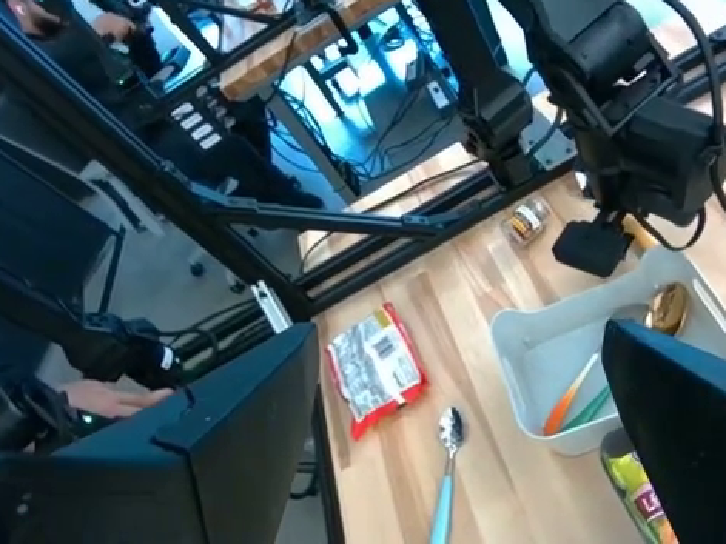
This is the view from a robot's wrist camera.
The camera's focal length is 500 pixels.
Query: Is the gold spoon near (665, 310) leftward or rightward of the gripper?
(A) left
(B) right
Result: B
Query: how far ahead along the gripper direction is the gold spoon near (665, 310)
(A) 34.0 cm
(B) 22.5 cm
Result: A
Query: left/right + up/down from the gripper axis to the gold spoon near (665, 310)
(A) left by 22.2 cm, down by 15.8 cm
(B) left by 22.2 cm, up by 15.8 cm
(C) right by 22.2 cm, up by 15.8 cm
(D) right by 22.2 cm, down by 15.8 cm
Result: D
